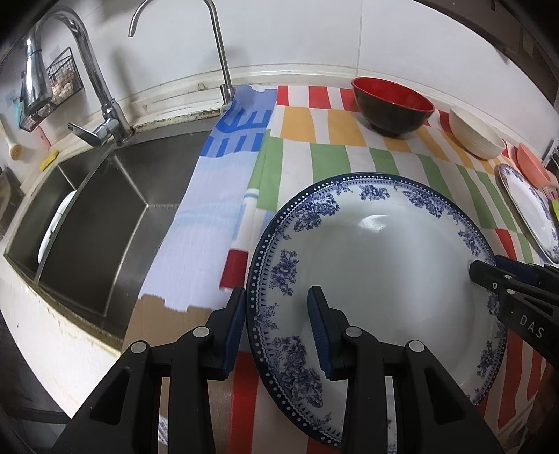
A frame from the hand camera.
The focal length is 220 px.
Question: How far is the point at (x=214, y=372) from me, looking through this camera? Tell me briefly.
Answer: Depth: 6.4 cm.

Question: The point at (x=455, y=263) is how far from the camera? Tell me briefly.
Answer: Approximately 12.2 cm.

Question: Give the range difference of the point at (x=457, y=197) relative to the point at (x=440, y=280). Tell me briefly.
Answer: About 4.9 cm further away.

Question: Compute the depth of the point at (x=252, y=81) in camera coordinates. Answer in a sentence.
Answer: It's 30.2 cm away.

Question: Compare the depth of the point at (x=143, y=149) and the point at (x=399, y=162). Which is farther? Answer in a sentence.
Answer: The point at (x=143, y=149) is more distant.

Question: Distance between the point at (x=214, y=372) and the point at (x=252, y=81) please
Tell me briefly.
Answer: Estimated: 40.1 cm.

